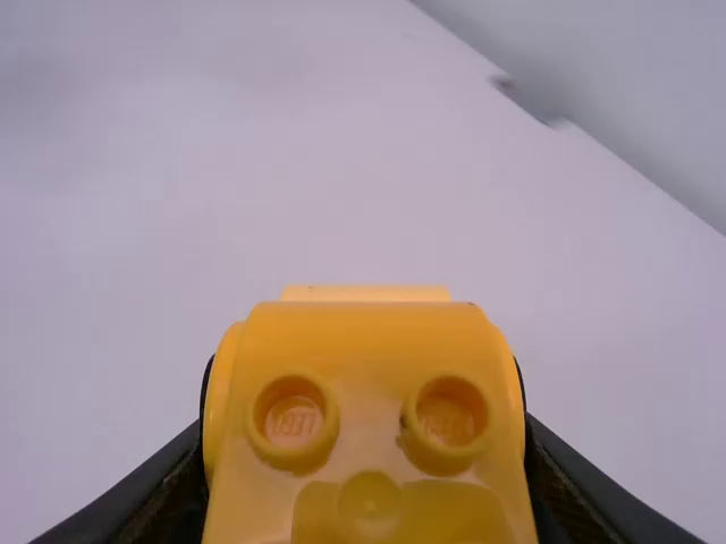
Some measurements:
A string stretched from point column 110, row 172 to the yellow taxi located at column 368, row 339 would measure 8.3 in.
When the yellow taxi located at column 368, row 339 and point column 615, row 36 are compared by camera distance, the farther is point column 615, row 36.
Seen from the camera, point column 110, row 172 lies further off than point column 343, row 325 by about 5.9 in.
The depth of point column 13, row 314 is 6.9 in.
